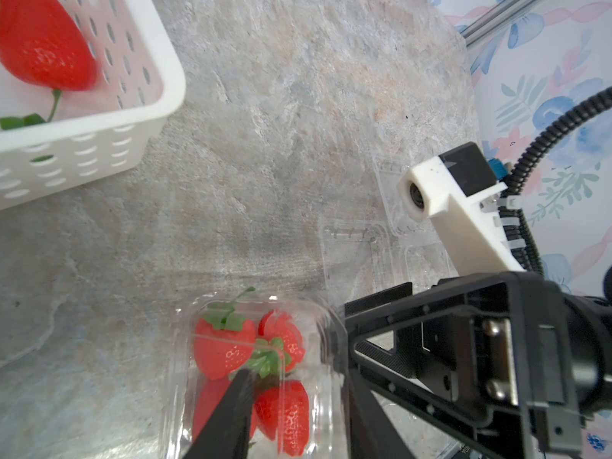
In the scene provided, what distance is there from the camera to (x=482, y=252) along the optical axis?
0.152 meters

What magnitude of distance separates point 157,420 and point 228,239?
0.384ft

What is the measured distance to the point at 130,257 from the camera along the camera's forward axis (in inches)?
6.28

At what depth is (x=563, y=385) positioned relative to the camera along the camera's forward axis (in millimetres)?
101

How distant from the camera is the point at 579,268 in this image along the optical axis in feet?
1.646

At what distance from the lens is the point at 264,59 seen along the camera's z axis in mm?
249

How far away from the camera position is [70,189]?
0.482 ft

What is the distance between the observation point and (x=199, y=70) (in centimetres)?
20.7

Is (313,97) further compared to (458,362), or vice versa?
(313,97)

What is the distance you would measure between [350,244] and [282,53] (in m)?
0.199

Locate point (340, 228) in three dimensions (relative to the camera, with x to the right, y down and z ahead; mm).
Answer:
(37, -1, 277)

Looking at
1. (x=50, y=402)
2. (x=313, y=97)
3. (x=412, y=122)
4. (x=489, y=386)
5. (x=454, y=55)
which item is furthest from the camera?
(x=454, y=55)

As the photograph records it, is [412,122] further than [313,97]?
Yes

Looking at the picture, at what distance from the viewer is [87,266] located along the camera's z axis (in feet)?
0.479

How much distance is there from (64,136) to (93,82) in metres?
0.085

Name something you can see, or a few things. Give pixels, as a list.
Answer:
- clear container (182,357)

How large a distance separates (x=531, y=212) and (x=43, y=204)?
2.461 feet

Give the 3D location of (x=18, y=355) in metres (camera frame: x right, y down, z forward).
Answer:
(-0.146, 0.060, 0.124)
